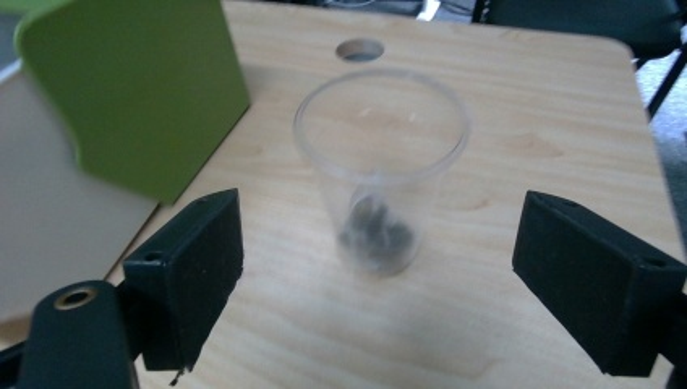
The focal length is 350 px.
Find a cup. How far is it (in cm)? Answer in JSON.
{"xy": [383, 122], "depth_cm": 18.0}
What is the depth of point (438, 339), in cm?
17.5
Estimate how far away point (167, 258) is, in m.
0.062
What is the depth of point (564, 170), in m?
0.241
